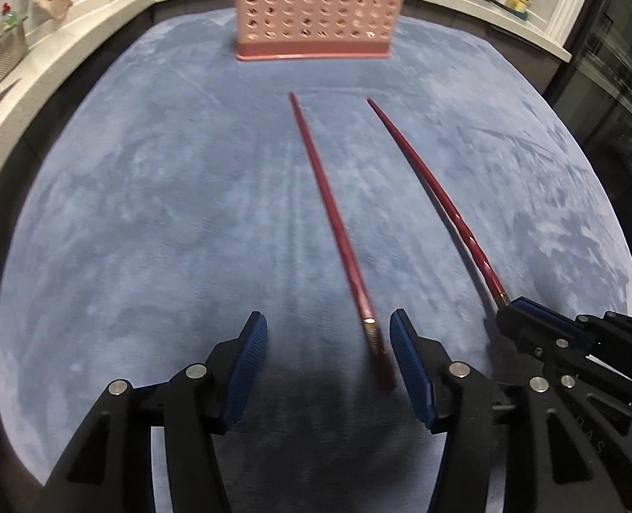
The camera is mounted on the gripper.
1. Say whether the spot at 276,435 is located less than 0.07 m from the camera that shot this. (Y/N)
N
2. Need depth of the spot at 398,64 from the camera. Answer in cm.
Looks like 27.2 cm.
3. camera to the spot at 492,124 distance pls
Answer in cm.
Looks like 24.0 cm.
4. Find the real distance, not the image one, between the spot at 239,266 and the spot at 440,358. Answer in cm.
It comes to 11.6 cm.
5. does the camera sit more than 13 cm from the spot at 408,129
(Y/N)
Y
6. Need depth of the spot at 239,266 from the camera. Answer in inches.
About 6.2 in.
